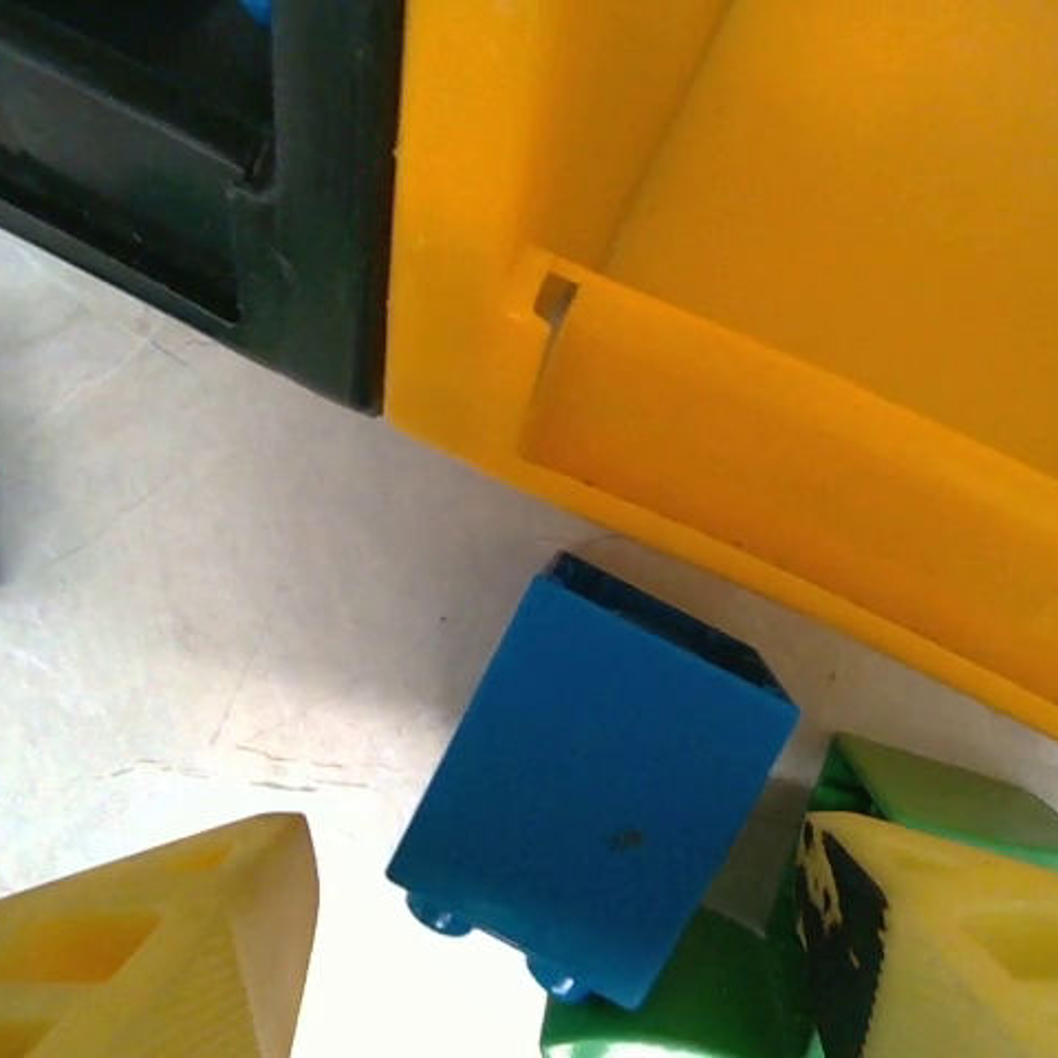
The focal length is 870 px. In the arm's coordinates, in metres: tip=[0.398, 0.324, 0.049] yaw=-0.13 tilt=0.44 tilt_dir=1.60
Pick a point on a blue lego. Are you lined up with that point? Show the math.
Blue lego: pixel (589, 799)
Spot straight below the gripper: (556, 858)
Gap right in the picture ≈ 0.004 m
Gap up in the picture ≈ 0.007 m
Picture right, in the arm's axes = (cos(yaw), sin(yaw)) = (cos(-0.13), sin(-0.13)) = (0.992, -0.130)
Picture up, in the arm's axes = (-sin(yaw), cos(yaw)) = (0.130, 0.992)
Move = gap right × picture right + gap up × picture up = 0.004 × (0.992, -0.130) + 0.007 × (0.130, 0.992) = (0.005, 0.006) m
Goal = tip + move = (0.398, 0.324) + (0.005, 0.006) = (0.403, 0.330) m
Distance to move = √(0.005² + 0.006²) = 0.008 m
Lined up (within 0.02 m)? 0.008 < 0.02, so yes
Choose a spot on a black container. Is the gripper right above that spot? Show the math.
Black container: pixel (252, 236)
Spot straight below the gripper: (556, 858)
Gap right in the picture ≈ -0.025 m
Gap up in the picture ≈ 0.061 m
Picture right, in the arm's axes = (cos(yaw), sin(yaw)) = (cos(-0.13), sin(-0.13)) = (0.992, -0.130)
Picture up, in the arm's axes = (-sin(yaw), cos(yaw)) = (0.130, 0.992)
Move = gap right × picture right + gap up × picture up = -0.025 × (0.992, -0.130) + 0.061 × (0.130, 0.992) = (-0.017, 0.064) m
Goal = tip + move = (0.398, 0.324) + (-0.017, 0.064) = (0.381, 0.388) m
Distance to move = √((-0.017)² + 0.064²) = 0.066 m
Lined up (within 0.02 m)? 0.066 ≥ 0.02, so no
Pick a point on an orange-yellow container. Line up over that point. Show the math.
Orange-yellow container: pixel (858, 303)
Spot straight below the gripper: (556, 858)
Gap right in the picture ≈ 0.039 m
Gap up in the picture ≈ 0.064 m
Picture right, in the arm's axes = (cos(yaw), sin(yaw)) = (cos(-0.13), sin(-0.13)) = (0.992, -0.130)
Picture up, in the arm's axes = (-sin(yaw), cos(yaw)) = (0.130, 0.992)
Move = gap right × picture right + gap up × picture up = 0.039 × (0.992, -0.130) + 0.064 × (0.130, 0.992) = (0.047, 0.058) m
Goal = tip + move = (0.398, 0.324) + (0.047, 0.058) = (0.445, 0.382) m
Distance to move = √(0.047² + 0.058²) = 0.075 m
Lined up already (within 0.02 m)? 0.075 ≥ 0.02, so no
